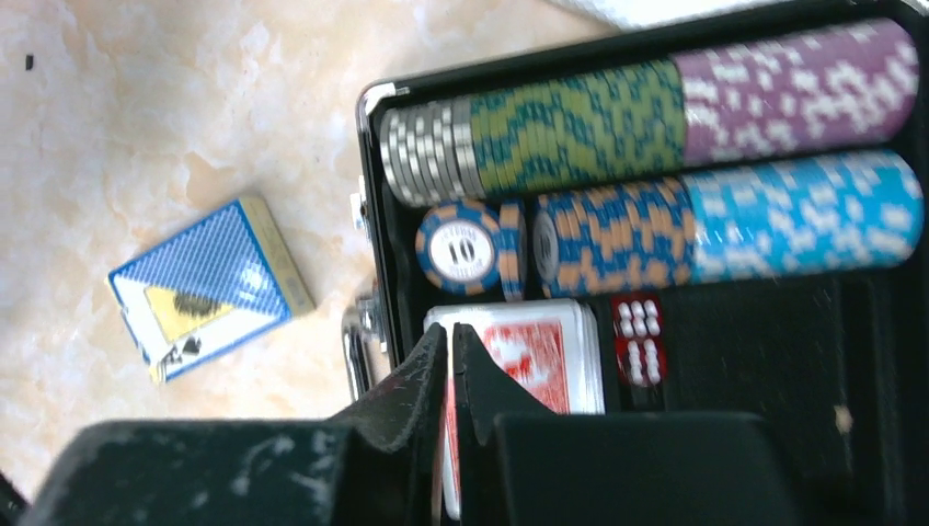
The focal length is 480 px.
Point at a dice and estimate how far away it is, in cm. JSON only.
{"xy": [637, 320], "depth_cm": 18.9}
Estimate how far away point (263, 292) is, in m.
0.227
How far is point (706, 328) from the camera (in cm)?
20.1
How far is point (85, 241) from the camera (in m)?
0.273
